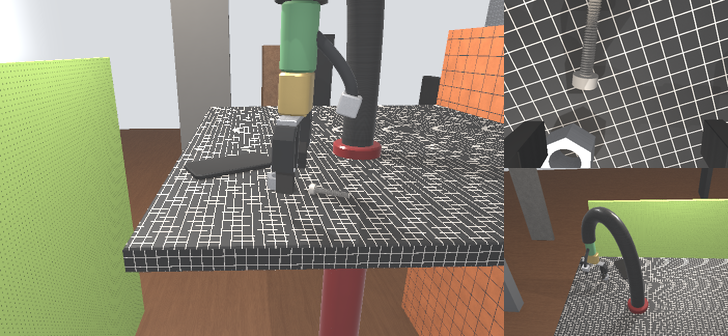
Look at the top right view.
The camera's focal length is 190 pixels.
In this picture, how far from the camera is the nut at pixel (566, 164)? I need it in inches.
5 inches.

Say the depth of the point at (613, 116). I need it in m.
0.13 metres.

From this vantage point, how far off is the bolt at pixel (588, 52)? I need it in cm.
11 centimetres.

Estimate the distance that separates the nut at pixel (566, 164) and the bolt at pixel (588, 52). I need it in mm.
82 millimetres.

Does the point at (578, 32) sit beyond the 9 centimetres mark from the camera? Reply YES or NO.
YES.

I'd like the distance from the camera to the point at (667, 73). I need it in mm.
119 millimetres.

